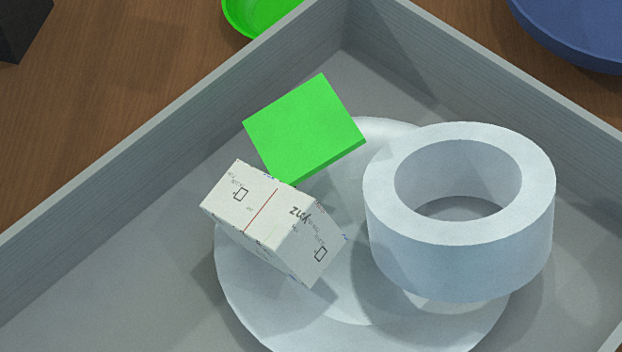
Input: How far back from the tile located at (303, 132) is the spot at (276, 88) along the optical axis, in cm? Round it.
Output: Approximately 8 cm.
Input: what is distance of the spot at (289, 150) to the camera
Use cm. Round it.
Output: Approximately 52 cm.
Input: Please report the distance between the lens and the box located at (275, 222). Use cm. Round it.
Output: Approximately 47 cm.
Input: If you measured straight from the spot at (147, 338) to the tile located at (303, 132) with a ruler, what would you get, in cm? Round it.
Output: Approximately 17 cm.
